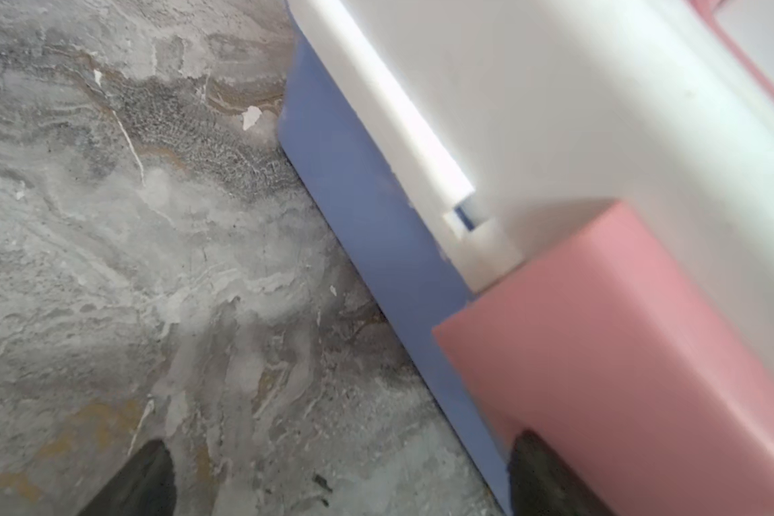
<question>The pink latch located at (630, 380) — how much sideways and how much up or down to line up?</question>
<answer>right: 2in and up: 1in</answer>
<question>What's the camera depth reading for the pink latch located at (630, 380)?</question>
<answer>3in</answer>
